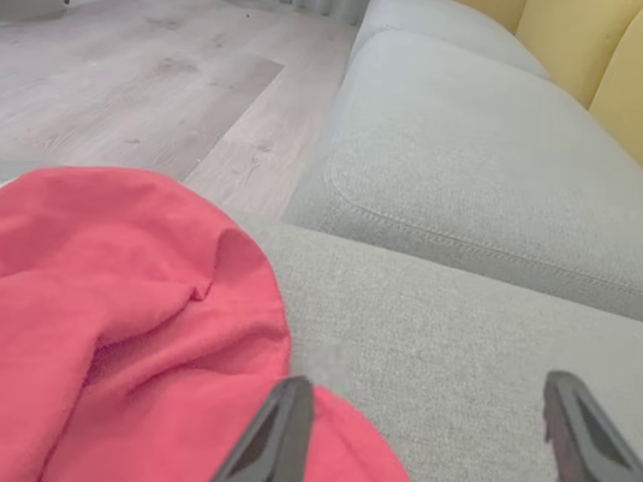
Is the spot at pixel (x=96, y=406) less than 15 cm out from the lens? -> no
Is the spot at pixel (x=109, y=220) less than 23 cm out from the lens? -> no
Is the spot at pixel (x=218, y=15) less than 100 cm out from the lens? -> no
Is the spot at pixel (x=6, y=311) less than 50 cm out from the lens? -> yes
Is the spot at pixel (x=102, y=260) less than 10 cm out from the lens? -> no
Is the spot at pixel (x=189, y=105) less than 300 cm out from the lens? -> yes
